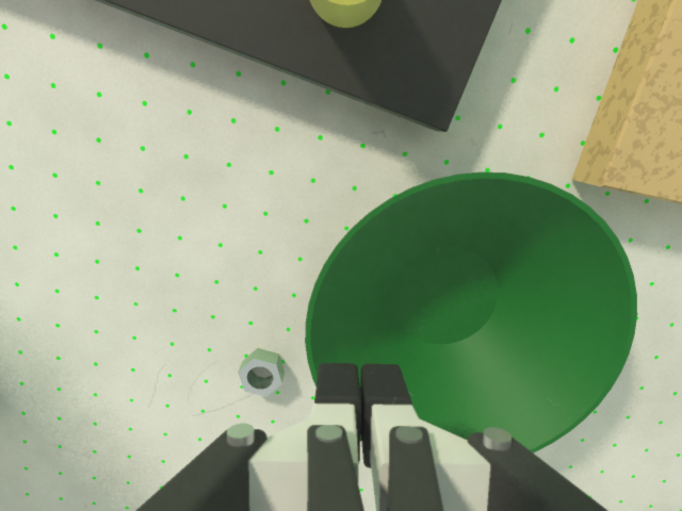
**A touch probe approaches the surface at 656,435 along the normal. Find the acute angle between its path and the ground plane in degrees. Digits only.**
90

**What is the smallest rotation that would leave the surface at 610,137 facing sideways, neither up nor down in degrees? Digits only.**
0

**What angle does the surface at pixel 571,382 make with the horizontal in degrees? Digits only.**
51

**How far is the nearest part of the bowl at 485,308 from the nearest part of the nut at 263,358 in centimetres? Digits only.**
3.2

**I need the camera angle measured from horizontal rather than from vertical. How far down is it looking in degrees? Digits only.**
72

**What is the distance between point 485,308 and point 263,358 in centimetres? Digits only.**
9.1

